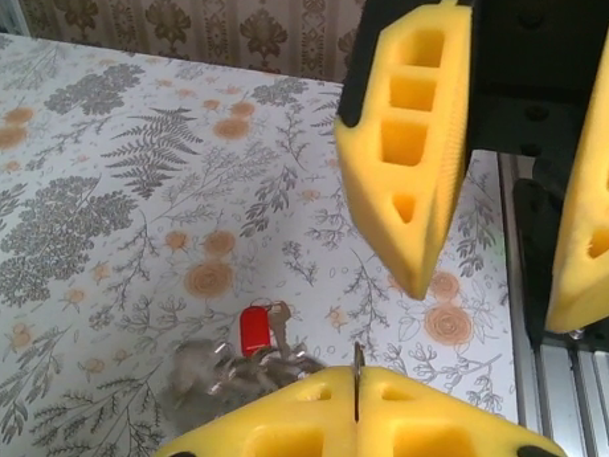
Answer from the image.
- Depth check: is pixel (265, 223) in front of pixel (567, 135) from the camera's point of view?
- Nope.
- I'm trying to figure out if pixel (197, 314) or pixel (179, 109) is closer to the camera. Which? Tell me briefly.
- From the camera's viewpoint, the closer of pixel (197, 314) and pixel (179, 109) is pixel (197, 314).
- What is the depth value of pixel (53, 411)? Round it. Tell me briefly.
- Pixel (53, 411) lies at roughly 37 cm from the camera.
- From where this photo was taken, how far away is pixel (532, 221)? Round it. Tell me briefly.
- The distance between the lens and pixel (532, 221) is 48 cm.
